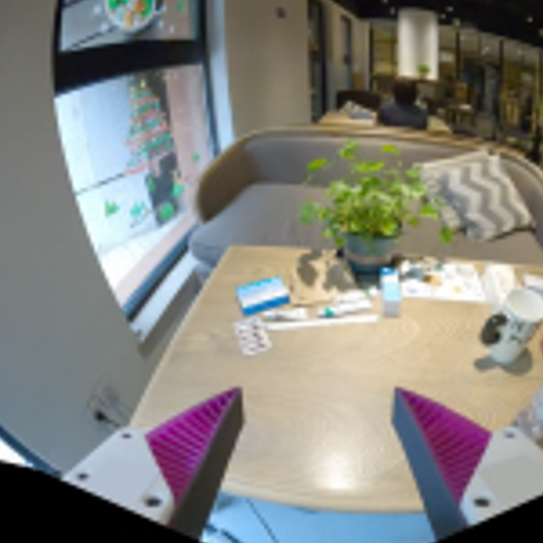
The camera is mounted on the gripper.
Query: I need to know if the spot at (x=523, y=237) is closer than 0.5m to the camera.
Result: Nope.
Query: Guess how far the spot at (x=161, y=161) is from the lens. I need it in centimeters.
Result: 142.7cm.
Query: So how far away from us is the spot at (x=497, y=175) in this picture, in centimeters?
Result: 118.6cm.
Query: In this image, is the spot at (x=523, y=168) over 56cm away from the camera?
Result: Yep.
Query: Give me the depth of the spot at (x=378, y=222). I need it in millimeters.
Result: 620mm.
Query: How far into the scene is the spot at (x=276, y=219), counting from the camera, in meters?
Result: 1.411m.
